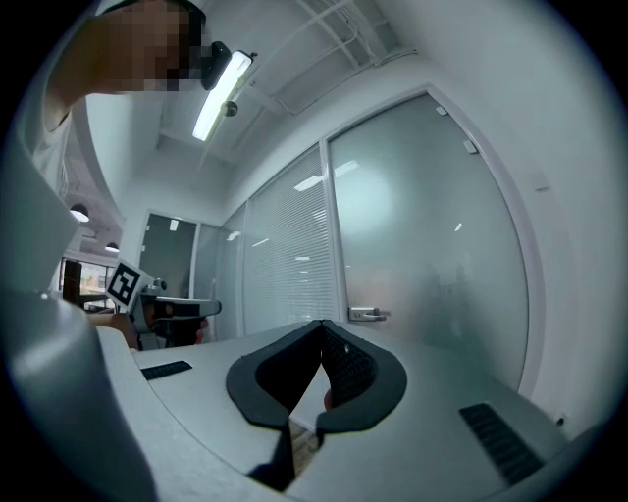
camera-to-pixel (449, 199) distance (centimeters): 50
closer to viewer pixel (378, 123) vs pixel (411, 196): pixel (411, 196)
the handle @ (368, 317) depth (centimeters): 66
